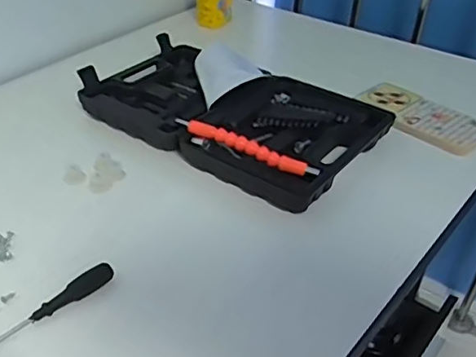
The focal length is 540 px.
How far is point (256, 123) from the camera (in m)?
0.648
